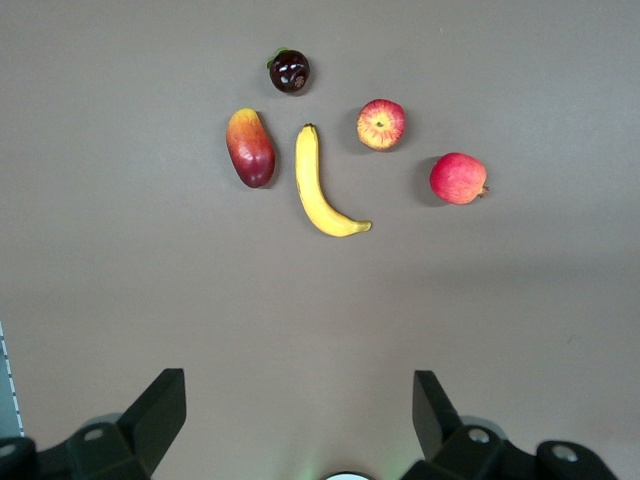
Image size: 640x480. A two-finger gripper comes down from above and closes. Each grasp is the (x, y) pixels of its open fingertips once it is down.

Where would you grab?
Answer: [[451, 208], [460, 148]]

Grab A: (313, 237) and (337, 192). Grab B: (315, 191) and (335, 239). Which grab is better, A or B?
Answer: A

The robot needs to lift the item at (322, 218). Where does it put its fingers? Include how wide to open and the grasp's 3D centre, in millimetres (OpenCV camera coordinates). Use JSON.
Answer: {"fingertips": [[297, 202], [328, 184]], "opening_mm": 59, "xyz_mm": [-16, -83, 634]}

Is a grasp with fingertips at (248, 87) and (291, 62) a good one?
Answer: No

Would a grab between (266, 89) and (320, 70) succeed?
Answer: Yes

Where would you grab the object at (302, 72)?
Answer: [[270, 90], [312, 56]]

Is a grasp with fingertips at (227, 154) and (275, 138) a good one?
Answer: Yes

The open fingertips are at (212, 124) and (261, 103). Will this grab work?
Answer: No

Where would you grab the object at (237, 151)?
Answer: [[228, 160], [276, 138]]

